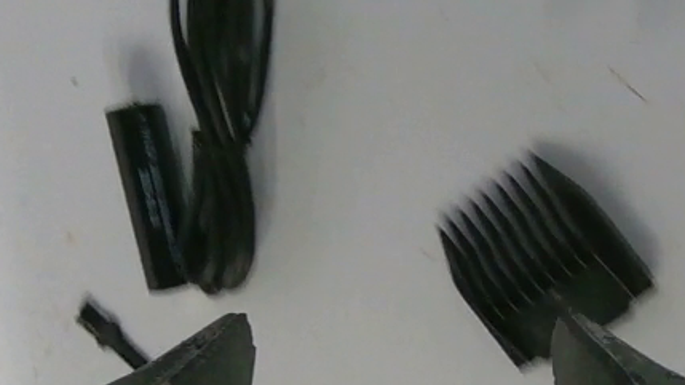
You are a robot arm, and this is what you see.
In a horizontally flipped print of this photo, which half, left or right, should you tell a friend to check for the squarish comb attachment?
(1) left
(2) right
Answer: 1
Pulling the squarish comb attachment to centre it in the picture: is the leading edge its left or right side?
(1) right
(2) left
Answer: 2
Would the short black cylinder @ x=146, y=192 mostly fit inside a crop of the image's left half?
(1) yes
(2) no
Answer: 1
